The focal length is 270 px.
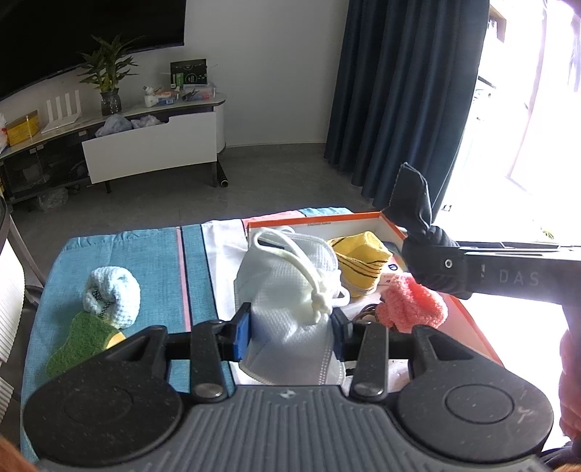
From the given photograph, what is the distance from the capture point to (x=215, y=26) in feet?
3.411

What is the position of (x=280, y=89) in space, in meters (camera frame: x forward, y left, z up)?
(1.434, 0.061, 0.952)

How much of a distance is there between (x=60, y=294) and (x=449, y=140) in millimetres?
1187

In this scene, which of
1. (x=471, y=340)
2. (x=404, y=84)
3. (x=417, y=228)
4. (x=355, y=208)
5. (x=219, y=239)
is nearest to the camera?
(x=417, y=228)

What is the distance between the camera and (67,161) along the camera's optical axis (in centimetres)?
95.1

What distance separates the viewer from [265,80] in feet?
4.476

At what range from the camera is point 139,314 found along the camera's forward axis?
0.301 meters

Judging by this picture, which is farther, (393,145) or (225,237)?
(393,145)

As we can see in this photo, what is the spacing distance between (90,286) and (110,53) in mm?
1198

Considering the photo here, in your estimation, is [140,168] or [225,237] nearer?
[225,237]

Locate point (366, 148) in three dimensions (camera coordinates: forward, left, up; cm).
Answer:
(128.1, -38.8, 50.5)

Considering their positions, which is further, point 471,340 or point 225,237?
point 225,237

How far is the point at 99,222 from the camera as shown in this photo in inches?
41.20

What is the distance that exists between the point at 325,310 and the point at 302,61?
1669mm

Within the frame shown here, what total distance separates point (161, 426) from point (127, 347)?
0.043 meters

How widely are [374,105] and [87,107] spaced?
151.4 centimetres

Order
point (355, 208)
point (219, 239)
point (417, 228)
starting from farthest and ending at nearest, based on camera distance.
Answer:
point (355, 208) → point (219, 239) → point (417, 228)

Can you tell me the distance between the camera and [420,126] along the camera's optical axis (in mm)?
910

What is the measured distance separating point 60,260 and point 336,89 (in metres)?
1.582

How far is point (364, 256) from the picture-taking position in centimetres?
33.2

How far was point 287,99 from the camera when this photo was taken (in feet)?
4.886

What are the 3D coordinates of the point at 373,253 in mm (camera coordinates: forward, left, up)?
(326, -102, -7)

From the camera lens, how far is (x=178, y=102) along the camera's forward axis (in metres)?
1.031
